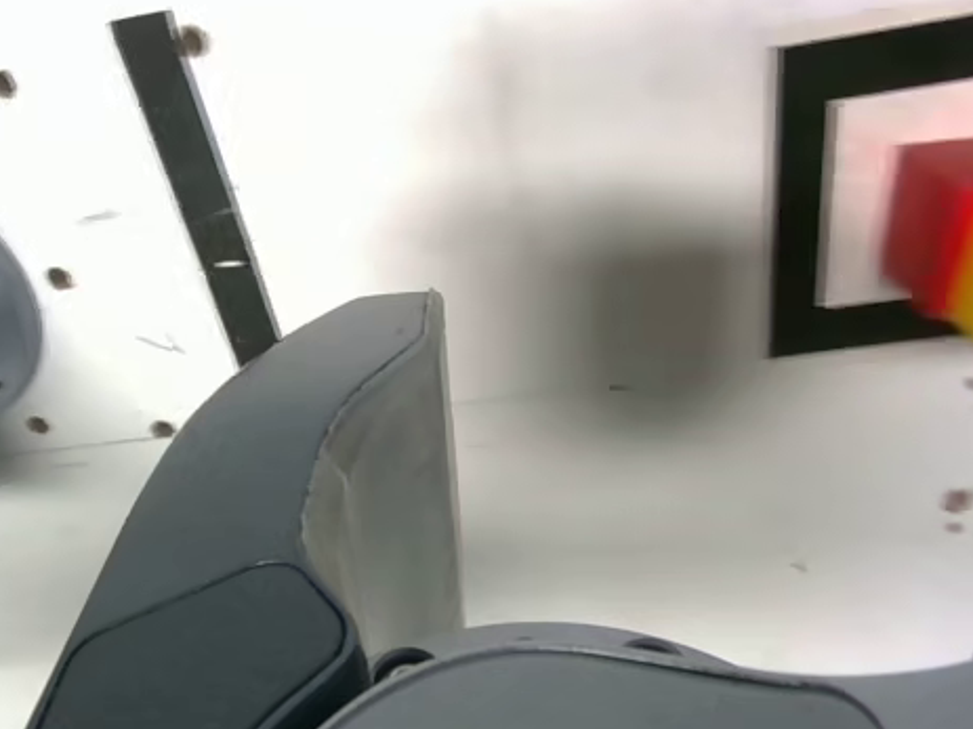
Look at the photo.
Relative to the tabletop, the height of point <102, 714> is 0.22m.
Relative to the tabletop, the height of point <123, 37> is 0.00m.
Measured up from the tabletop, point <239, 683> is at 0.21m.
